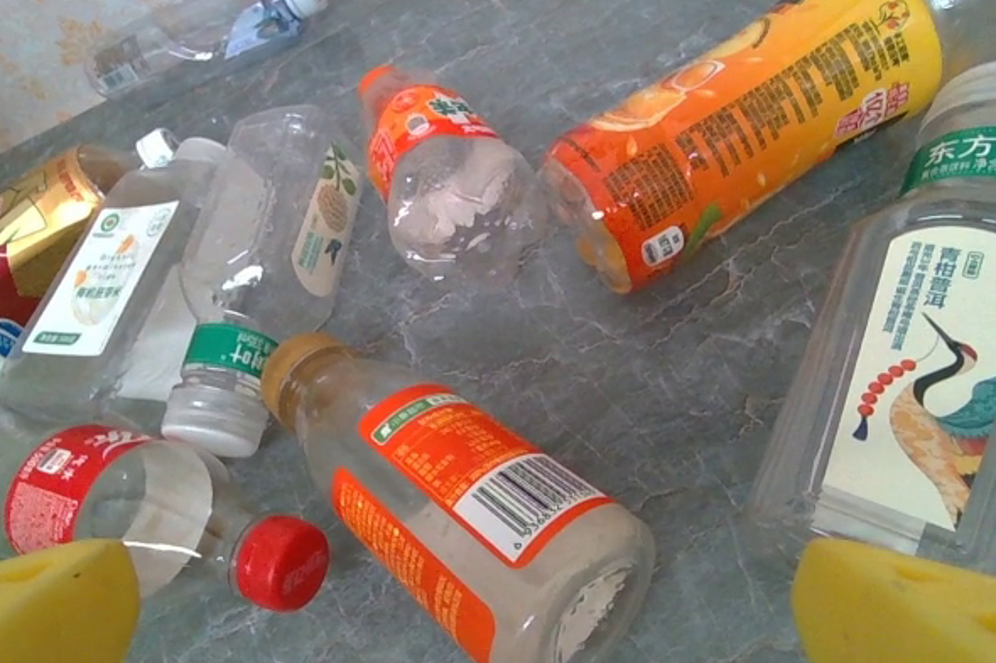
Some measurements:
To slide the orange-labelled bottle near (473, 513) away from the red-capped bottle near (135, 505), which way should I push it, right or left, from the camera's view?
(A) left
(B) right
B
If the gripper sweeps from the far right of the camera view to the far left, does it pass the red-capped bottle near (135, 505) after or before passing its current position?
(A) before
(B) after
B
